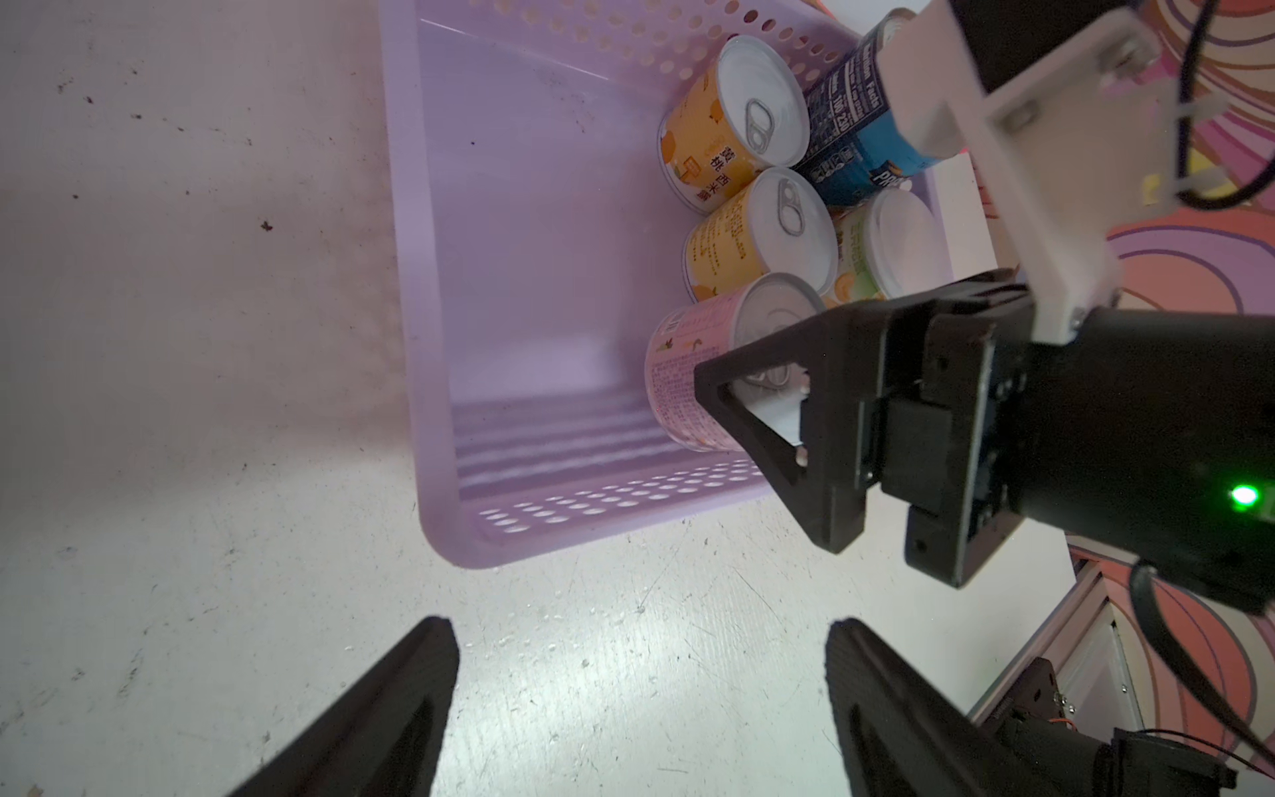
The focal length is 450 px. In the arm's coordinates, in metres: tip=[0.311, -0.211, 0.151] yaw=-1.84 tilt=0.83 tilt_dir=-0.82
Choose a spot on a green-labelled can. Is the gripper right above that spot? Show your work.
Green-labelled can: pixel (854, 260)
Going straight down, the gripper lands at: (494, 562)
Offset right in the picture ≈ 0.188 m
Offset up in the picture ≈ 0.161 m
Picture right, in the arm's axes = (cos(yaw), sin(yaw)) = (cos(-1.84), sin(-1.84)) = (-0.266, -0.964)
Picture up, in the arm's axes = (-sin(yaw), cos(yaw)) = (0.964, -0.266)
Move = offset right · picture right + offset up · picture up = 0.188 · (-0.266, -0.964) + 0.161 · (0.964, -0.266) = (0.105, -0.224) m
Target = tip + move = (0.311, -0.211) + (0.105, -0.224) = (0.416, -0.435) m
Length of the move = √(0.105² + (-0.224)²) = 0.247 m
Lined up (within 0.02 m)? 0.247 ≥ 0.02, so no
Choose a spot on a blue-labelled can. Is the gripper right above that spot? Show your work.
Blue-labelled can: pixel (854, 137)
Going straight down, the gripper lands at: (494, 562)
Offset right in the picture ≈ 0.174 m
Offset up in the picture ≈ 0.223 m
Picture right, in the arm's axes = (cos(yaw), sin(yaw)) = (cos(-1.84), sin(-1.84)) = (-0.266, -0.964)
Picture up, in the arm's axes = (-sin(yaw), cos(yaw)) = (0.964, -0.266)
Move = offset right · picture right + offset up · picture up = 0.174 · (-0.266, -0.964) + 0.223 · (0.964, -0.266) = (0.169, -0.227) m
Target = tip + move = (0.311, -0.211) + (0.169, -0.227) = (0.480, -0.438) m
Length of the move = √(0.169² + (-0.227)²) = 0.283 m
Lined up (within 0.02 m)? 0.283 ≥ 0.02, so no
